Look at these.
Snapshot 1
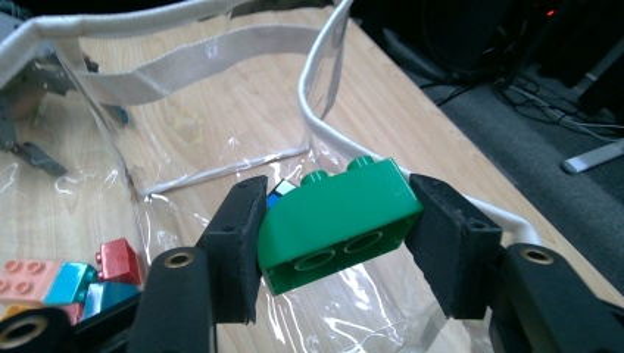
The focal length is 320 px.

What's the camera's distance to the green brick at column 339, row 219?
about 85 mm
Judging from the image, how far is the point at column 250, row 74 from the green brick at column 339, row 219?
about 422 mm
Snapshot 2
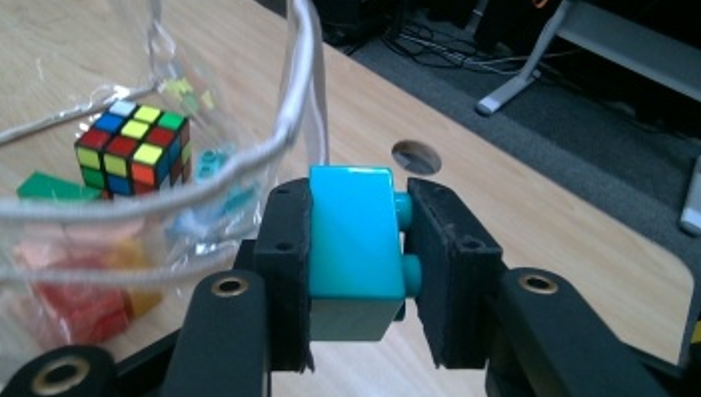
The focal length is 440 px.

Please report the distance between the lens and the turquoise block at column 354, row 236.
about 91 mm
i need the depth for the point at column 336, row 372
about 271 mm
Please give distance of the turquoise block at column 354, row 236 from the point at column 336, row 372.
about 205 mm
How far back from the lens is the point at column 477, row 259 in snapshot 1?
about 70 mm
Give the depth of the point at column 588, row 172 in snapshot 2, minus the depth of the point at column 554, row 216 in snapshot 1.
375 mm
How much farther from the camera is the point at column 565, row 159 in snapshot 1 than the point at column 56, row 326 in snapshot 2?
1202 mm
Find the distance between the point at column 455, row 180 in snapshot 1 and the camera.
about 397 mm
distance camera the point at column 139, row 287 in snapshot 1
about 269 mm
